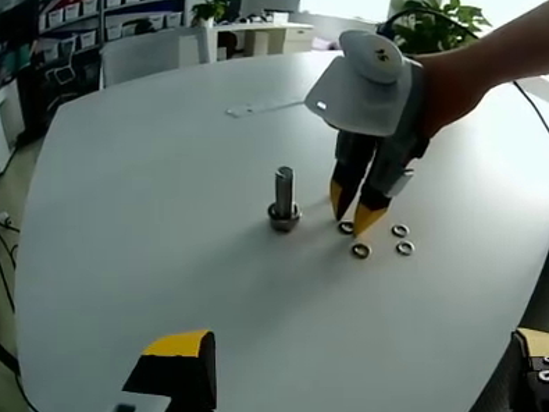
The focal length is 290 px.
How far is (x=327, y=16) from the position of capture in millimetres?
3382

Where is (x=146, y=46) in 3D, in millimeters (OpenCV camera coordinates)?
(-556, -614, 981)

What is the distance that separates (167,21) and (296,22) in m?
2.332

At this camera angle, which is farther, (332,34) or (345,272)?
(332,34)

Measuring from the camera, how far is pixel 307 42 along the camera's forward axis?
11.378 ft

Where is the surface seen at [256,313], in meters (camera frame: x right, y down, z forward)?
(-0.019, 0.091, 0.241)

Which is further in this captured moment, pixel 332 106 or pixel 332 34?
pixel 332 34

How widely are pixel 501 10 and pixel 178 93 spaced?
272.6cm

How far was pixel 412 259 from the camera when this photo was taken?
0.279 meters

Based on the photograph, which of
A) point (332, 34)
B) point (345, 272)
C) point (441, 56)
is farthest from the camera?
point (332, 34)

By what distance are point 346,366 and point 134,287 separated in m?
0.209

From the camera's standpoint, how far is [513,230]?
0.996 ft

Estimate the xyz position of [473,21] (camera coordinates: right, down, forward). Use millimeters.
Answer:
(618, -643, 677)

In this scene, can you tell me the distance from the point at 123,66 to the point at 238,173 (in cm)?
90.3

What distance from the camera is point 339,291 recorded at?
0.254m

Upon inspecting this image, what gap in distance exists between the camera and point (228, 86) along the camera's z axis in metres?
0.768

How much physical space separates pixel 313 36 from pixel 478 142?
3.617m

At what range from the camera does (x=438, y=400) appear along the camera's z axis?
162 mm

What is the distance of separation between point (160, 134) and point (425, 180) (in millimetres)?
483

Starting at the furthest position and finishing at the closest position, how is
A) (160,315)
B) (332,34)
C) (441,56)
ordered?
(332,34)
(160,315)
(441,56)

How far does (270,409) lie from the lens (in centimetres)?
17.4

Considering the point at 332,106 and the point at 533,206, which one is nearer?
the point at 332,106

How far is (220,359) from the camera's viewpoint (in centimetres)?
20.7
